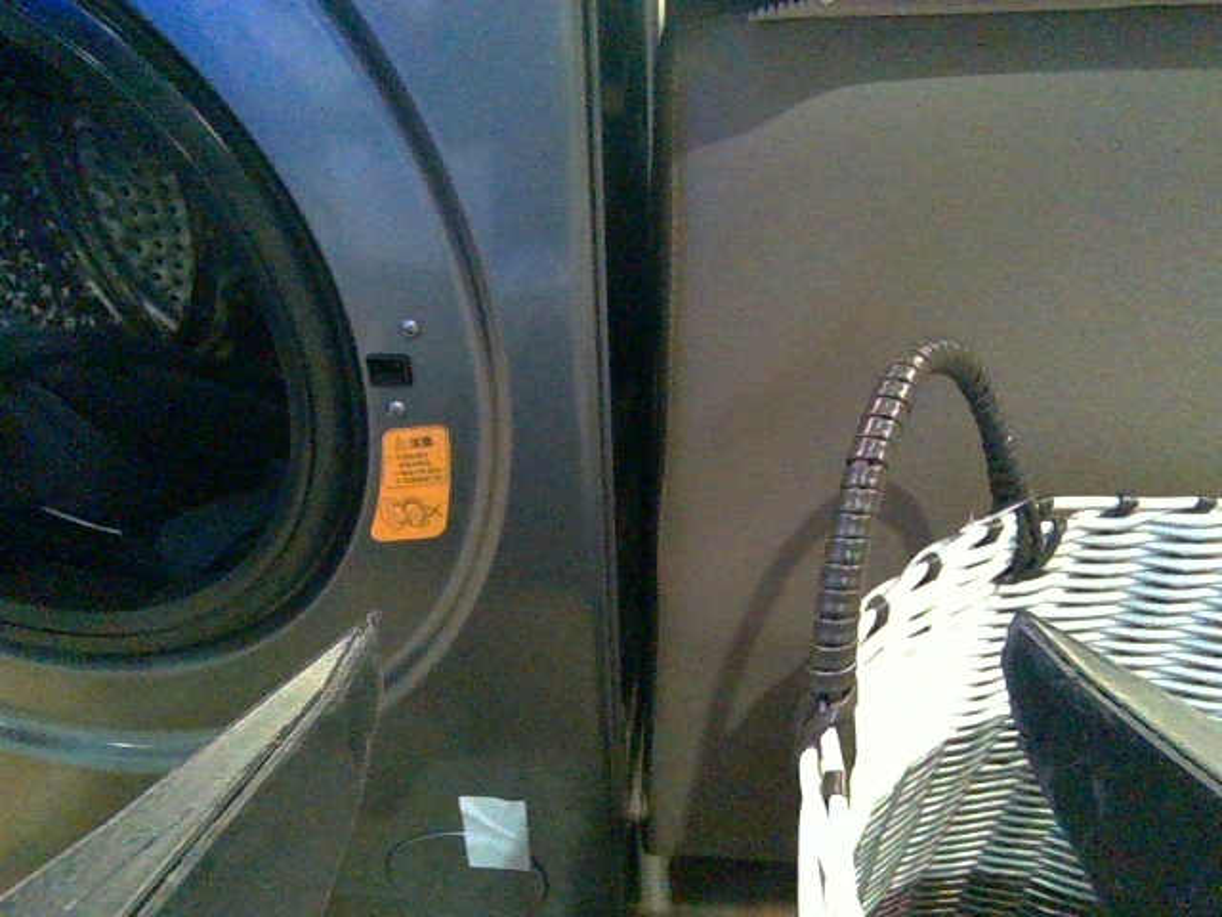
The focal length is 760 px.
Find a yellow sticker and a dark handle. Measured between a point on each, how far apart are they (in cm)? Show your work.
Yellow sticker: at (413, 495), depth ≈ 34.7 cm
Dark handle: at (829, 698), depth ≈ 20.3 cm
Gap across the image ≈ 15.6 cm
Depth gap = 34.7 - 20.3 = 14.4 cm
Straight-line distance = √(gap across the image² + depth gap²) = √(15.6² + 14.4²) = 21.2 cm
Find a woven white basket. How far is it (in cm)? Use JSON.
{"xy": [936, 822], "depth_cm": 39.2}
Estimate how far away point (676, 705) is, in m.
0.438
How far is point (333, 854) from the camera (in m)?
0.087
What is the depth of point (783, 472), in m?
0.351
